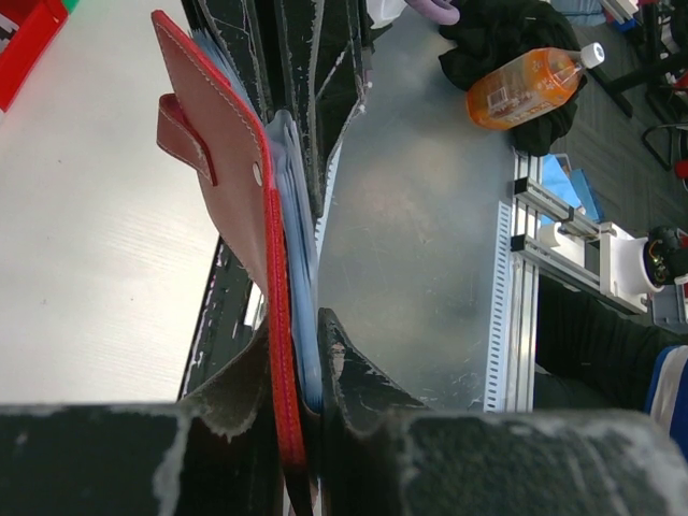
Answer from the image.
Which lies at the greater depth: the surface at [141, 310] or the surface at [568, 95]? Answer: The surface at [568, 95]
distance from the surface at [568, 95] to the surface at [129, 106]? Answer: 637 millimetres
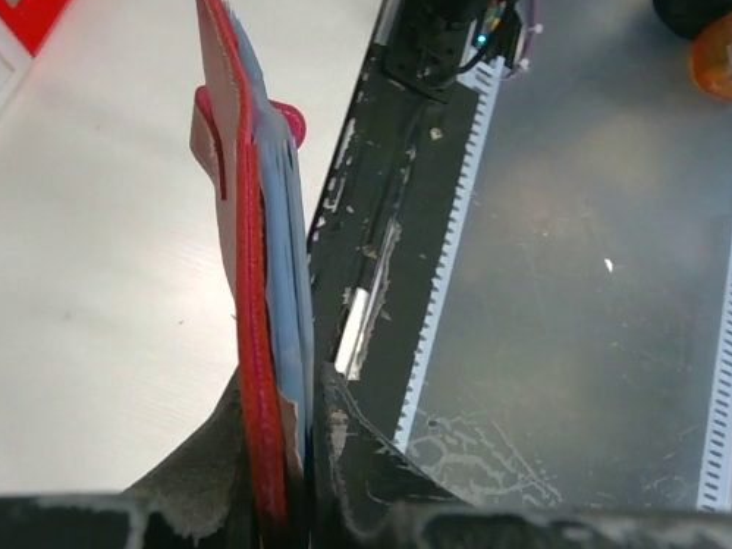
Which lies at the greater depth: the surface at [571, 27] or the surface at [154, 27]? Answer: The surface at [571, 27]
distance from the surface at [154, 27] to the surface at [631, 467]? Answer: 567 millimetres
